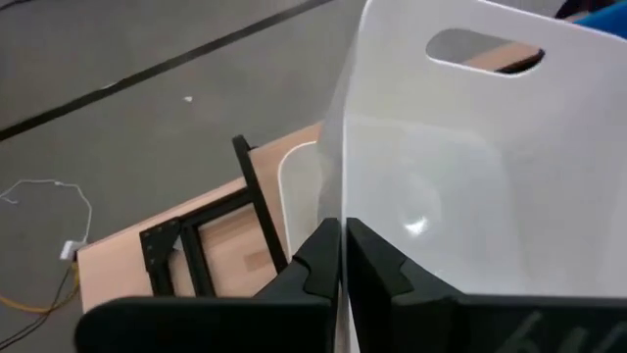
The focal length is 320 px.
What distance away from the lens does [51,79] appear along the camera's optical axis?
176.3 cm

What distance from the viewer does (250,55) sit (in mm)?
1666

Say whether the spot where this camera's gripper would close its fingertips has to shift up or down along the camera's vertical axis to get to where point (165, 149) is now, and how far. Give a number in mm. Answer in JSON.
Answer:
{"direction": "up", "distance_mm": 165}

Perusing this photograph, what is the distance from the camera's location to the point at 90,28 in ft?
6.166

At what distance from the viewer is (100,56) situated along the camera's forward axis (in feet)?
5.864

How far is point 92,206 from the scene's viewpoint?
145.5 centimetres

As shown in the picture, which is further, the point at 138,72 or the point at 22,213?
the point at 138,72

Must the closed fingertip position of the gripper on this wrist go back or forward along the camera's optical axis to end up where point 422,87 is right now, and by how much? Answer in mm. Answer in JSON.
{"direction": "forward", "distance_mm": 94}

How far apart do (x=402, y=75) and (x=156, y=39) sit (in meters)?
1.994

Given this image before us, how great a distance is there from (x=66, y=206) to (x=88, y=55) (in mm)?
910

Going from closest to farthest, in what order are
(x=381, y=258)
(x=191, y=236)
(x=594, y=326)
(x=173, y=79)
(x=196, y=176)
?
(x=594, y=326)
(x=381, y=258)
(x=191, y=236)
(x=196, y=176)
(x=173, y=79)

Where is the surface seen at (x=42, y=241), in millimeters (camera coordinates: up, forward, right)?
(-280, 1420, -1236)

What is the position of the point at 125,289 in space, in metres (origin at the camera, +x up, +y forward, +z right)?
(-0.158, 0.454, -0.274)

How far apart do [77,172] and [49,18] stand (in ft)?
3.848

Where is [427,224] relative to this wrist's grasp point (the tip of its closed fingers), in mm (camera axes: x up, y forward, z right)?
(-9, 93, 61)

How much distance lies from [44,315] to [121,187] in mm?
588

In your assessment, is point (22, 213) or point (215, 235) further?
point (22, 213)

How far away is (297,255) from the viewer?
0.076m

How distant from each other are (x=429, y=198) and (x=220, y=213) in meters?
0.345

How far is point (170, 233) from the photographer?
0.466 m

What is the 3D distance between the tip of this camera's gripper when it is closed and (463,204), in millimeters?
136

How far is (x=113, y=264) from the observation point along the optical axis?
0.470 m

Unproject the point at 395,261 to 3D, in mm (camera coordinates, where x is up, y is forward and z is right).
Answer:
(-19, 73, 18)

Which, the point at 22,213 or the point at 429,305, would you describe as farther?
the point at 22,213

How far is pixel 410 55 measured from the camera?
0.187 m

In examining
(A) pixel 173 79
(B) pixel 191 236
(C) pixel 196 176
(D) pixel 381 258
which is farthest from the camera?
(A) pixel 173 79

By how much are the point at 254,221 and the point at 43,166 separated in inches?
66.18
